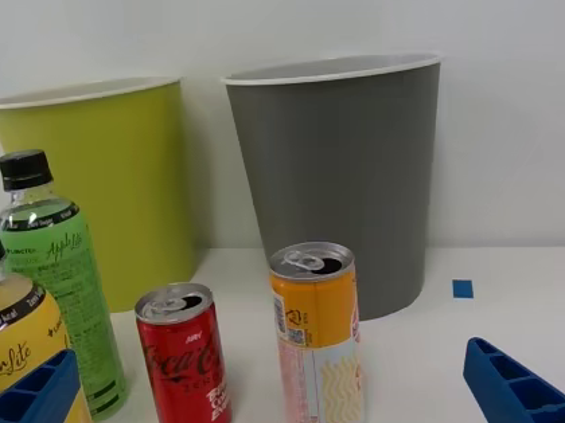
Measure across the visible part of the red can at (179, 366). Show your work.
True span ≈ 4.8 cm
Opposite edges: (148, 373), (222, 358)
Apparent span = √((222 − 148)² + (373 − 358)²) = 76 px
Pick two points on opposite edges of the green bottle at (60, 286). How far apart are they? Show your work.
True span ≈ 20.6 cm
Opposite edges: (19, 151), (100, 417)
Apparent span = √((100 − 19)² + (417 − 151)²) = 278 px
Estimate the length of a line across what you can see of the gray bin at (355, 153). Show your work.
True span ≈ 16.2 cm
Opposite edges: (253, 198), (429, 181)
Apparent span = √((429 − 253)² + (198 − 181)²) = 177 px
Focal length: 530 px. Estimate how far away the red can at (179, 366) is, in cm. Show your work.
Distance from the camera = focal length × true span / apparent span = 530 × 4.8 / 76 = 33.5 cm
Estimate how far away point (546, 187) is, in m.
0.590
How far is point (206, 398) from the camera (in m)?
0.346
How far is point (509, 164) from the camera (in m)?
0.590
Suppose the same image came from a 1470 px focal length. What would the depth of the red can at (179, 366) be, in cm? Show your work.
Distance from the camera = focal length × true span / apparent span = 1470 × 4.8 / 76 = 92.8 cm
